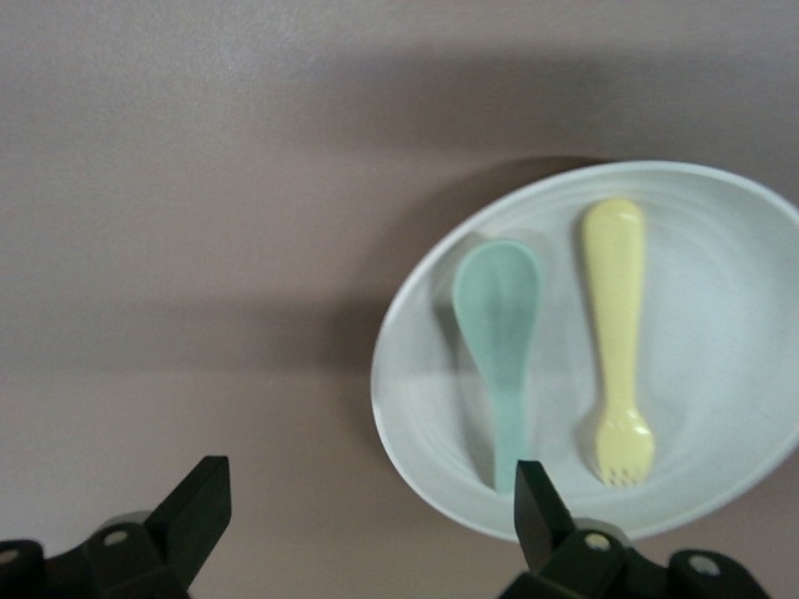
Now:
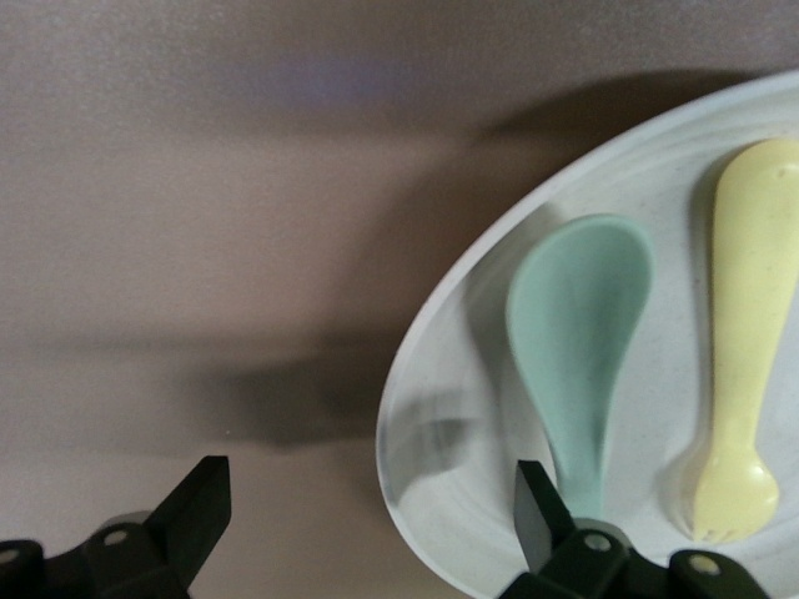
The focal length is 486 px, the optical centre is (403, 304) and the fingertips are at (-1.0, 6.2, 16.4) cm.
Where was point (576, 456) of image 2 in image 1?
[508, 406]
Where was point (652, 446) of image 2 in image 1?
[566, 404]
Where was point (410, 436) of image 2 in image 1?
[394, 382]
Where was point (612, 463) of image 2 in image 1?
[537, 416]
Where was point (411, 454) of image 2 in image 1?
[395, 395]
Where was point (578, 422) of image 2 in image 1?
[507, 379]
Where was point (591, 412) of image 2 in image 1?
[515, 373]
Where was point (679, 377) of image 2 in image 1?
[578, 351]
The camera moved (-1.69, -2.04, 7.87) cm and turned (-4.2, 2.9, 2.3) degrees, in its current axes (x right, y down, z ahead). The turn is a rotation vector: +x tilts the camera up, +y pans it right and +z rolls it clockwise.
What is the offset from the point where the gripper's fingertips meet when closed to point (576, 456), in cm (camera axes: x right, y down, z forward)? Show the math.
Same point in image 1: (508, 406)
Lens distortion: small
Without the rotation = (508, 406) rotated by (4.2, -2.9, -2.3) degrees = (485, 365)
Disparity in x = 485 - 576 = -91 px
Pixels from centre = 485 - 403 = 82 px
Depth = (focal length * move right - pixels from centre * move ahead) / disparity = (486 * (-1.69) - 82 * 7.87) / (-91) = (-821.34 - 645.34) / (-91) = -1466.68 / (-91) = 16.1 cm
Right of the camera = (x - centre x) * depth / focal length = (576 - 403) * 16.1 / 486 = 5.7 cm
Down from the camera = (y - centre y) * depth / focal length = (456 - 304) * 16.1 / 486 = 5.0 cm
Offset = (right, down, depth) - fingertips = (5.7, 5.0, 16.1) - (-1.0, 6.2, 16.4) = (6.7, -1.2, -0.3) cm
Between the fingers? no
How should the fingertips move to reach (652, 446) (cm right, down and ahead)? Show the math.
Same point in image 1: (566, 404)
Lens distortion: small
Without the rotation = (566, 404) rotated by (4.2, -2.9, -2.3) degrees = (540, 360)
Disparity in x = 540 - 652 = -112 px
Pixels from centre = 540 - 403 = 137 px
Depth = (focal length * move right - pixels from centre * move ahead) / disparity = (486 * (-1.69) - 137 * 7.87) / (-112) = (-821.34 - 1078.19) / (-112) = -1899.53 / (-112) = 17.0 cm
Right of the camera = (x - centre x) * depth / focal length = (652 - 403) * 17.0 / 486 = 8.7 cm
Down from the camera = (y - centre y) * depth / focal length = (446 - 304) * 17.0 / 486 = 5.0 cm
Offset = (right, down, depth) - fingertips = (8.7, 5.0, 17.0) - (-1.0, 6.2, 16.4) = (9.7, -1.2, 0.6) cm
Between the fingers? no
